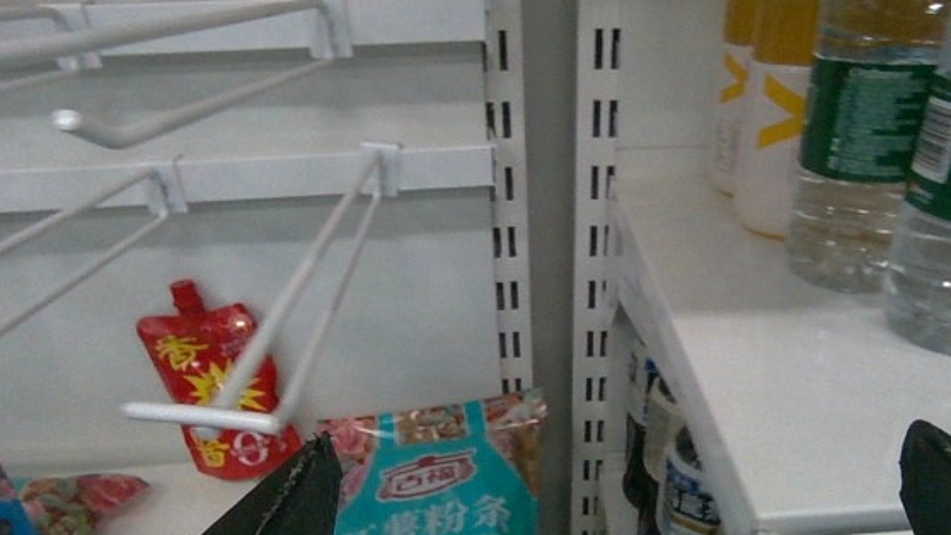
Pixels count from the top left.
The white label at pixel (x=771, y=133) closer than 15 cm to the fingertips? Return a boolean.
false
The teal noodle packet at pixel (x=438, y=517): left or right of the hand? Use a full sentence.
Aligning the TCP with the teal noodle packet at pixel (x=438, y=517) requires a shift to the left.
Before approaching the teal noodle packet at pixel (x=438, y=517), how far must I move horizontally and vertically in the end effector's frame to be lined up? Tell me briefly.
It's 8.9 cm left and 29.6 cm down.
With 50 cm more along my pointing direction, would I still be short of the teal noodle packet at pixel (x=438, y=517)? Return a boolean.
false
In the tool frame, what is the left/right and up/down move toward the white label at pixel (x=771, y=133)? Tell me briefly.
Move 11.4 cm right and 3.8 cm down.
